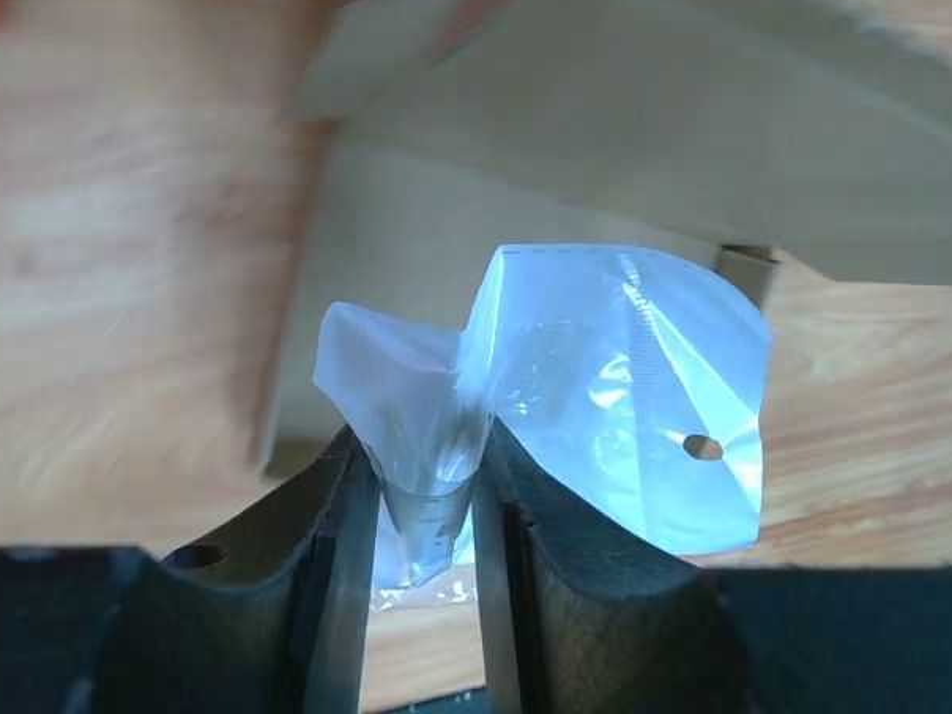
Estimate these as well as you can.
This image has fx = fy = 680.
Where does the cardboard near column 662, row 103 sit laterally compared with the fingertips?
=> Right by 0.057 meters
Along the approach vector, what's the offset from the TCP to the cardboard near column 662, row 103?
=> 0.068 meters
